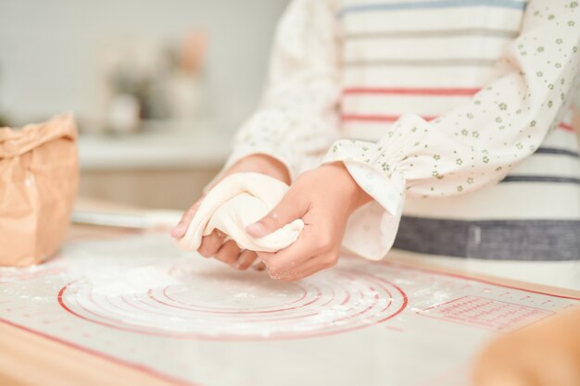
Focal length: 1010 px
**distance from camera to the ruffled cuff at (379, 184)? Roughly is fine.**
0.91 m

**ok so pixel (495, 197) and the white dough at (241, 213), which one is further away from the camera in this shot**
Pixel (495, 197)

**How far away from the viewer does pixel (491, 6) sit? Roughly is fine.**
1.03 m

